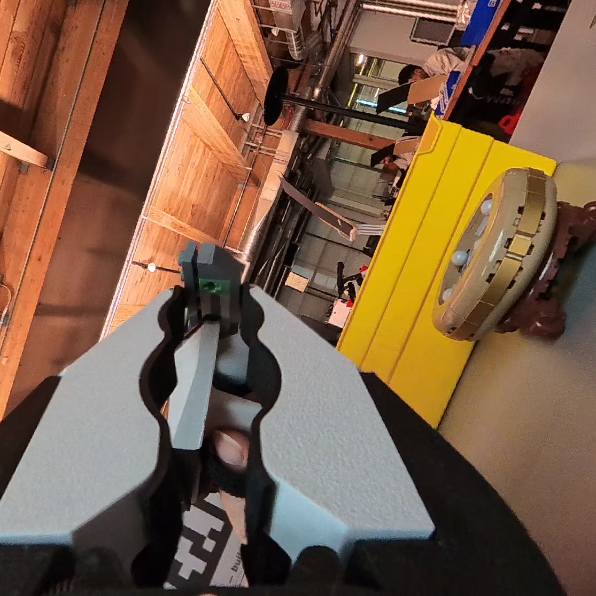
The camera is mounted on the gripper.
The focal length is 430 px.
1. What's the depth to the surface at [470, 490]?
around 2.9 inches
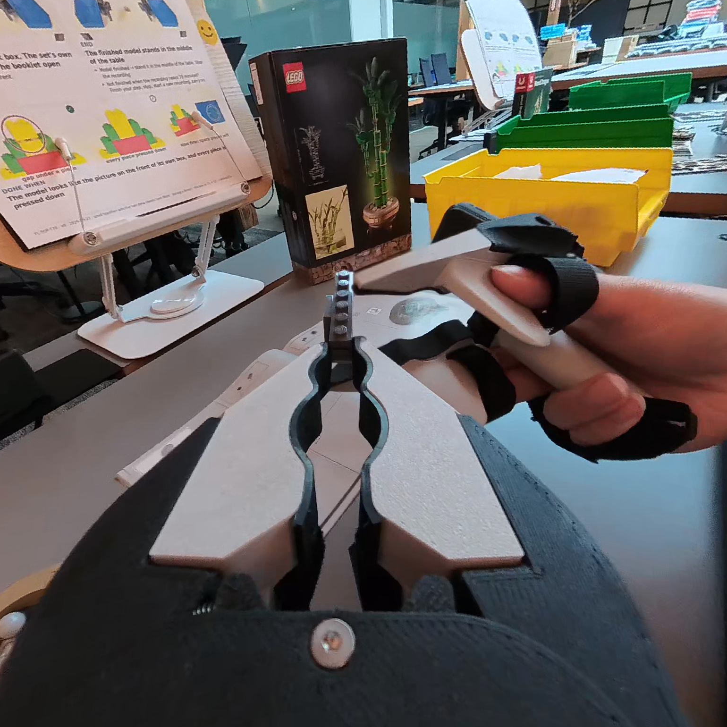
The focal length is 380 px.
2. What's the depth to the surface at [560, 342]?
around 7.1 inches
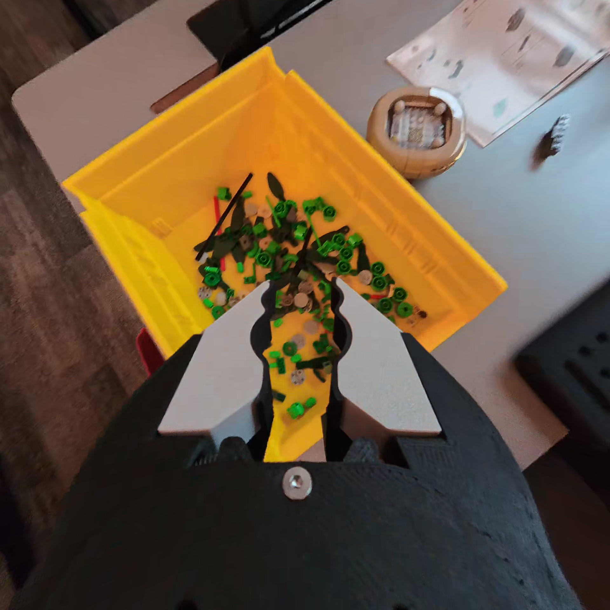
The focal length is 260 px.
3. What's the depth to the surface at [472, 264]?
around 7.1 inches
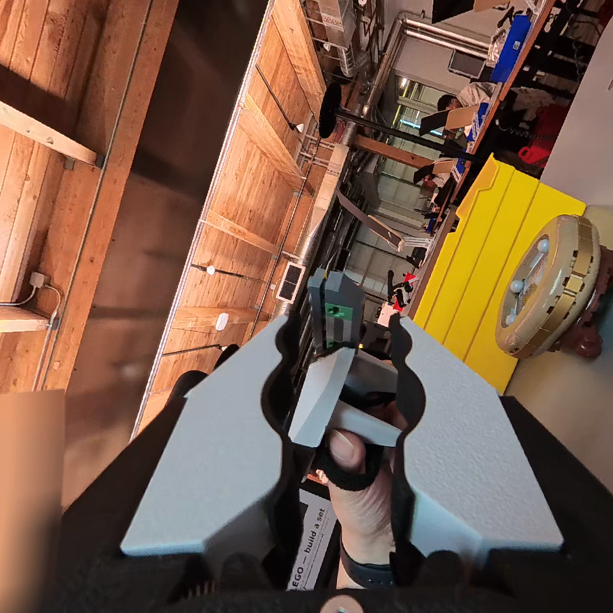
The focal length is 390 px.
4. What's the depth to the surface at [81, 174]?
around 125.6 inches
